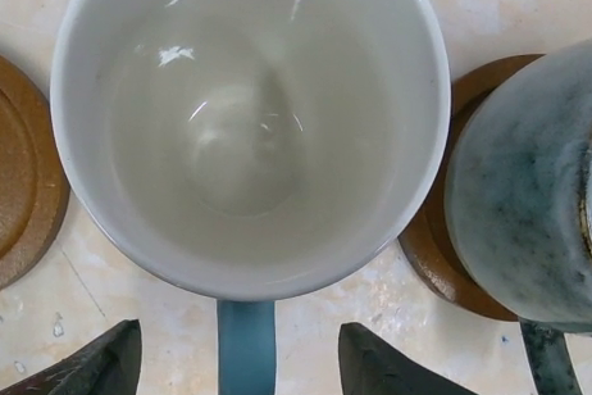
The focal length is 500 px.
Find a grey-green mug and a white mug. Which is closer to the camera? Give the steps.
Grey-green mug: at (542, 210), depth ≈ 13.2 cm
White mug: at (247, 119), depth ≈ 19.1 cm
Comparison: 13.2 < 19.1
Answer: grey-green mug
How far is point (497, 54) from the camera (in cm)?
21.0
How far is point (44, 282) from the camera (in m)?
0.213
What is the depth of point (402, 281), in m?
0.219
